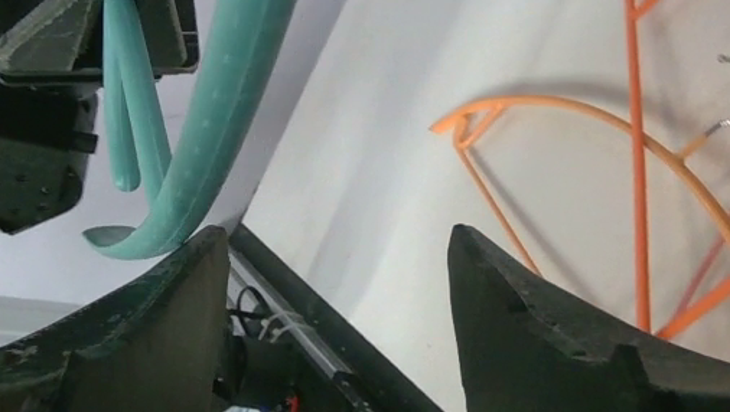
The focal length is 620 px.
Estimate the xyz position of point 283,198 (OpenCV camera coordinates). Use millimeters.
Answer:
(-97, -10, 735)

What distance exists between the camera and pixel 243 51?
75mm

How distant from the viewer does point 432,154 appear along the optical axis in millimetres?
558

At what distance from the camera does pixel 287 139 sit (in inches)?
30.46

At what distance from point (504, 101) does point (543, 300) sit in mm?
420

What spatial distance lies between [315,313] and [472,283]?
0.51 metres

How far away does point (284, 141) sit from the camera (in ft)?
2.55

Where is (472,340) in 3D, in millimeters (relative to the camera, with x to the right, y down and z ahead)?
(21, 26, 123)

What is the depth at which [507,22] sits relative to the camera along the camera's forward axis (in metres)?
0.54

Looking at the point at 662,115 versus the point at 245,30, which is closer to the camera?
the point at 245,30

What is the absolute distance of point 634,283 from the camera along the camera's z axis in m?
0.38

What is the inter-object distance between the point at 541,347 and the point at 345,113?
0.62 meters

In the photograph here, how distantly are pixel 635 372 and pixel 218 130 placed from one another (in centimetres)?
5.9

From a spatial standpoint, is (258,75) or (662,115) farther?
(662,115)

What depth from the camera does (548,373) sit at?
8.0 centimetres

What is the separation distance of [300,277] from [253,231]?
0.14m

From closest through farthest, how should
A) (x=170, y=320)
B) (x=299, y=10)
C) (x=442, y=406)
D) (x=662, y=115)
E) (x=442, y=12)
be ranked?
(x=170, y=320), (x=662, y=115), (x=442, y=406), (x=442, y=12), (x=299, y=10)

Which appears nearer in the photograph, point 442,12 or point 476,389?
point 476,389

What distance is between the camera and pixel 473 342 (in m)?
0.12

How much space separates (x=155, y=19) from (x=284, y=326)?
50.9 centimetres

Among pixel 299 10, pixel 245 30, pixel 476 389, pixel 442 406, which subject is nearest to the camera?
pixel 245 30

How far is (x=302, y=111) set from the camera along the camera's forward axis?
30.11 inches

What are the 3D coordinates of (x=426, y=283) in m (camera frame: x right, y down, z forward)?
(0.049, 0.062, 0.515)
